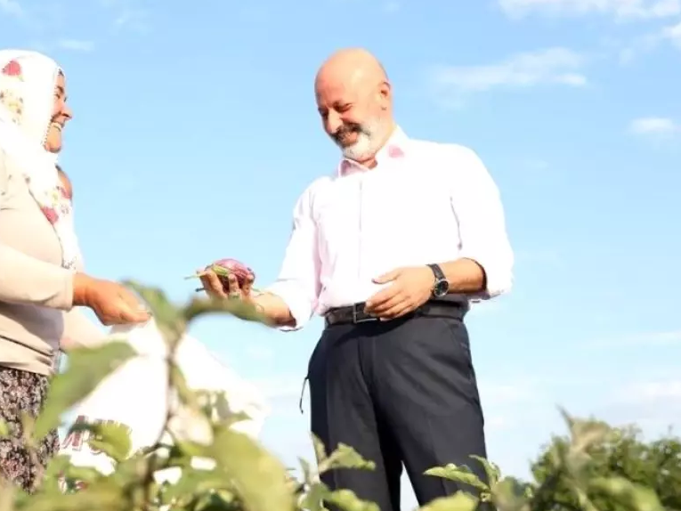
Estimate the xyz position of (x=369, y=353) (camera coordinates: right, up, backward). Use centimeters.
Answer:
(11, -38, -472)

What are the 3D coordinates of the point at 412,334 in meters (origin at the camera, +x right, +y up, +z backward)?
(0.28, -0.30, -4.66)

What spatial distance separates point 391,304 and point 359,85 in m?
1.19

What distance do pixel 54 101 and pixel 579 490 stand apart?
10.3 ft

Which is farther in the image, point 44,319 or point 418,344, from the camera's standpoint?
point 418,344

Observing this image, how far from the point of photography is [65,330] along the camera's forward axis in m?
4.22

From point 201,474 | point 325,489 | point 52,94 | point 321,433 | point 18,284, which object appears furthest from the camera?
point 321,433

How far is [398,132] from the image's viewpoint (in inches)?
206

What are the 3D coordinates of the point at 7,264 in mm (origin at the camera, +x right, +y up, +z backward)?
(-958, -27, -3440)

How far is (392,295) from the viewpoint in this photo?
170 inches

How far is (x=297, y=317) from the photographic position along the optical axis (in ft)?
16.4

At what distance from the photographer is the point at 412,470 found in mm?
4737

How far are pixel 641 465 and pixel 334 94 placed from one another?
129 feet

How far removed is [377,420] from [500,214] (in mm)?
968

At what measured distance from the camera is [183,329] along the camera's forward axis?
1101 millimetres

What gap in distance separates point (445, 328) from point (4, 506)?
149 inches

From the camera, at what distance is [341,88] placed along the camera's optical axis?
5130 mm

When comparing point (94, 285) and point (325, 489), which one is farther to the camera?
point (94, 285)

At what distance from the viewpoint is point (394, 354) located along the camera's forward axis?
4.67 metres

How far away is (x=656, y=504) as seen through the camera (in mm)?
1317

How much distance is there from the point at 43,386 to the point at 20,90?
100 cm

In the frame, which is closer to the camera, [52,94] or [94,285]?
[94,285]

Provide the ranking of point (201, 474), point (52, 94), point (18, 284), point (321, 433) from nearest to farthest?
point (201, 474) < point (18, 284) < point (52, 94) < point (321, 433)
